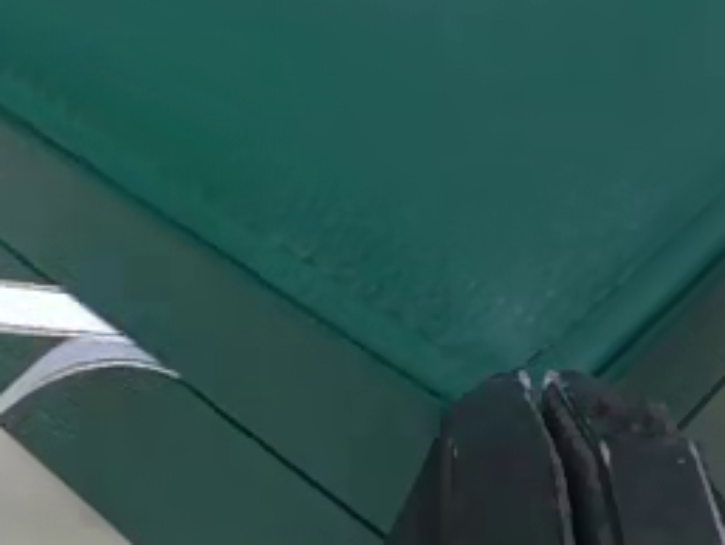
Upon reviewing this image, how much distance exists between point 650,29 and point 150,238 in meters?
0.079

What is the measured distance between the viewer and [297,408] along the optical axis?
0.130 m

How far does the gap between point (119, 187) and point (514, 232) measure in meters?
0.045

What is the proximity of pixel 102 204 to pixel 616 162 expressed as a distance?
0.061 m

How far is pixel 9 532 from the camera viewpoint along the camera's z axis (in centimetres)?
19.0

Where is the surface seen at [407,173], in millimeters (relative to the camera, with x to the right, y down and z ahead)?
(5, -12, 132)

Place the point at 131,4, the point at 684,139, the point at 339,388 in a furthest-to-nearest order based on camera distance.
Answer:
1. the point at 131,4
2. the point at 684,139
3. the point at 339,388

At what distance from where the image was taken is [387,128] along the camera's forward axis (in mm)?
138

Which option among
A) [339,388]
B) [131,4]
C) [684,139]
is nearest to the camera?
[339,388]

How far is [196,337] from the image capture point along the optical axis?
134mm

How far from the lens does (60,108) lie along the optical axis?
0.140 metres

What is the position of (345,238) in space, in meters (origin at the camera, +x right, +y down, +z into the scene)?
(-0.002, -0.004, 0.123)

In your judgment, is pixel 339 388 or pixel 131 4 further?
pixel 131 4

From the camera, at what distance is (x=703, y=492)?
0.070m

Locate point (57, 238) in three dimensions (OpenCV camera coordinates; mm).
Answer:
(-38, -4, 143)

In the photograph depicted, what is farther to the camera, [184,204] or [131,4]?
[131,4]

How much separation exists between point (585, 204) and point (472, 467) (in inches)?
2.42

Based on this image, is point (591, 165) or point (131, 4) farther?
point (131, 4)

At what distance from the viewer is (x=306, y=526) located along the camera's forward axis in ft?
0.446

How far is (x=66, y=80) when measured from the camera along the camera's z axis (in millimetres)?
144

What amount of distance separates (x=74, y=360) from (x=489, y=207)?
61 millimetres

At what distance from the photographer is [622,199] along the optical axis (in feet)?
0.425

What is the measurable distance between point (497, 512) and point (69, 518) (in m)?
0.140
